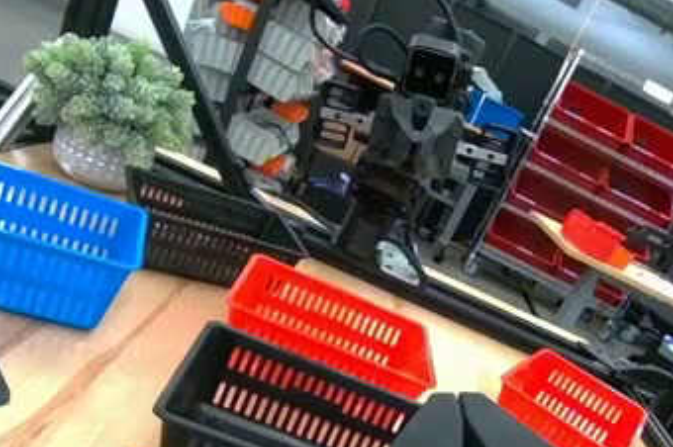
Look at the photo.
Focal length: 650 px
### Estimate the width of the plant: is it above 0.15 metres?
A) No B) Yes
A

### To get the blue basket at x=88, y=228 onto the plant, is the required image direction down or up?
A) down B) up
B

